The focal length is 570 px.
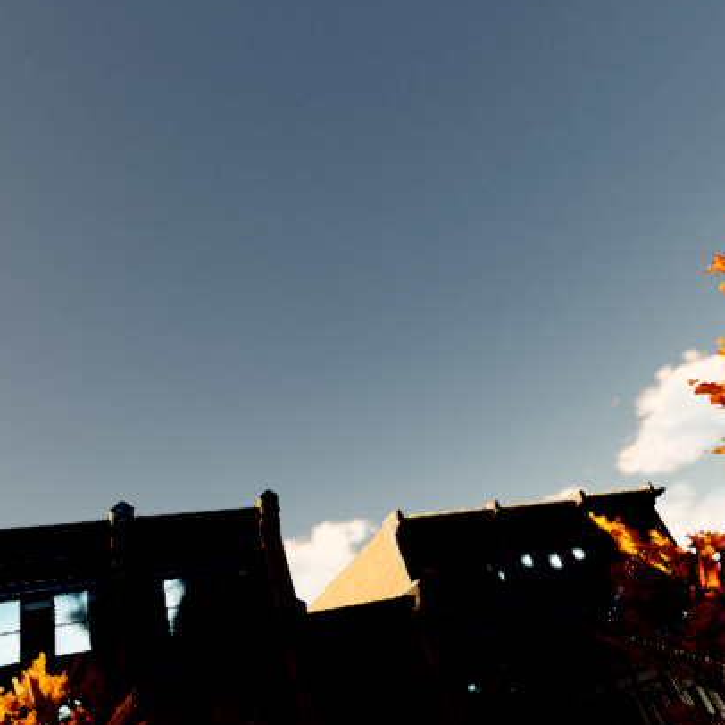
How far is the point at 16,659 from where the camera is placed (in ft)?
46.6

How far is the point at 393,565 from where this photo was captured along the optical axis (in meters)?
22.4

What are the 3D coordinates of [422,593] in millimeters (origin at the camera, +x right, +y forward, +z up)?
(2089, 19741, -8440)

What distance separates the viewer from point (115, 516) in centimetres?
1710

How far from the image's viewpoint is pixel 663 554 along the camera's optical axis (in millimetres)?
19924

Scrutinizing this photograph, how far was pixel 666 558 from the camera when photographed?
65.2 ft

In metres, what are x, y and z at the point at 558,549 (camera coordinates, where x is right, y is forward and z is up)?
(8.79, 25.69, -8.70)

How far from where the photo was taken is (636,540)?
20600mm

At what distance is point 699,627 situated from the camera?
61.3 feet

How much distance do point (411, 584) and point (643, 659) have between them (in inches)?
335

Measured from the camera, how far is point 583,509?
89.6ft

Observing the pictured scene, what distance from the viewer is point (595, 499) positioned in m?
27.5

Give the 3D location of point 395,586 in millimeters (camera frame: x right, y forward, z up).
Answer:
(1272, 22231, -9228)
